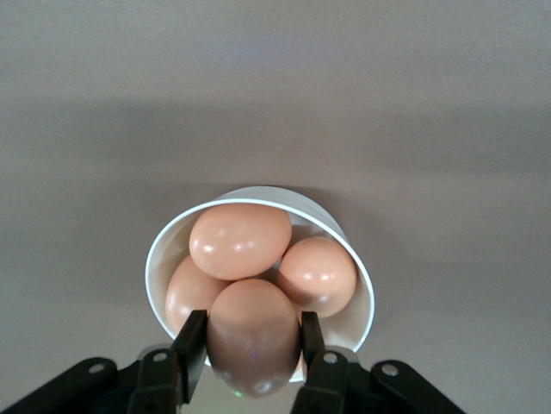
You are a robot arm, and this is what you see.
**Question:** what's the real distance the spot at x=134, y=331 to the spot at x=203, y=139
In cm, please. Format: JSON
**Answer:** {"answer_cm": 17.3}

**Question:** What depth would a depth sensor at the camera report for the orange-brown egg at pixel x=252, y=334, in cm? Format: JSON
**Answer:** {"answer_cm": 14.2}

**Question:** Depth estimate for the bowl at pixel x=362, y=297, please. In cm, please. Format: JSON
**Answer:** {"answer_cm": 17.3}

